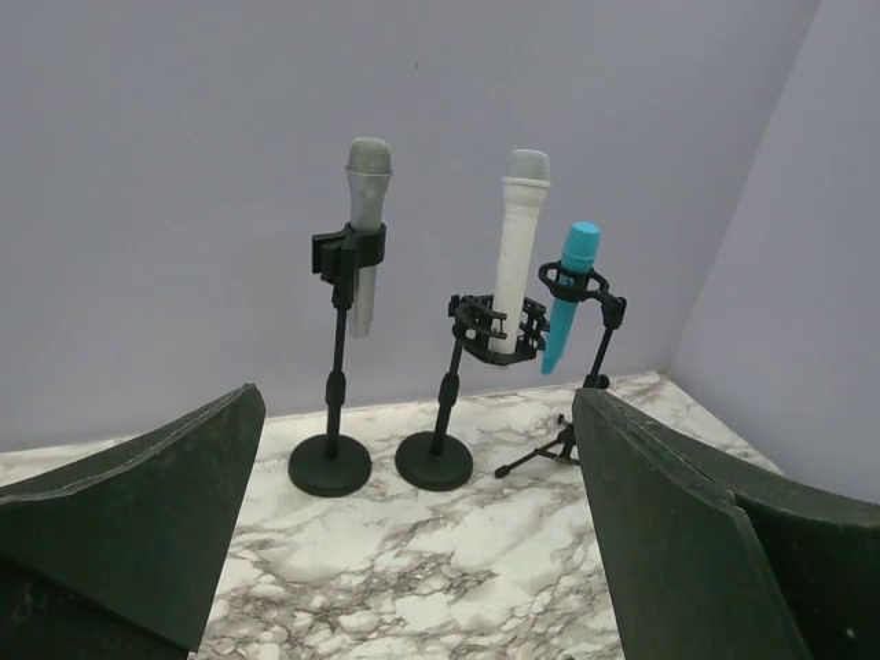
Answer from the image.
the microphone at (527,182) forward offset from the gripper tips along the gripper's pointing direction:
15.2 inches
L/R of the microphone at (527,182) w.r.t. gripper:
right
